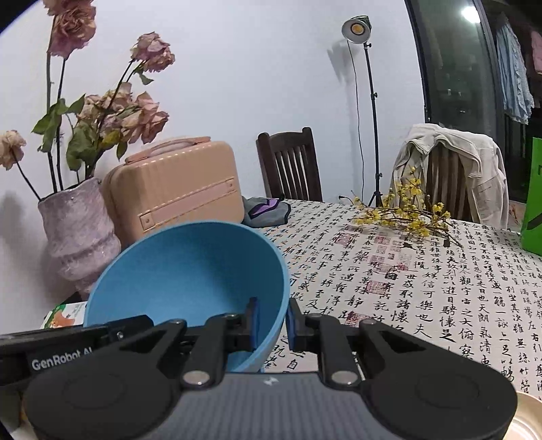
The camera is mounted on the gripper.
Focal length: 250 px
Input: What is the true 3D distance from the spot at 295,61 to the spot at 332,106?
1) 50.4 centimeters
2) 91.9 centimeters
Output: 1
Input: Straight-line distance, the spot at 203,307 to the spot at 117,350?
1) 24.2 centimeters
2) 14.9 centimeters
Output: 2
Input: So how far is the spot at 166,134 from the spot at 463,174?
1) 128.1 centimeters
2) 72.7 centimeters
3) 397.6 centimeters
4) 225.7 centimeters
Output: 1
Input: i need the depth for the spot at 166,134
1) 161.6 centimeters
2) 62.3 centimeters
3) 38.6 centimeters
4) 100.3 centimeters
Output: 2
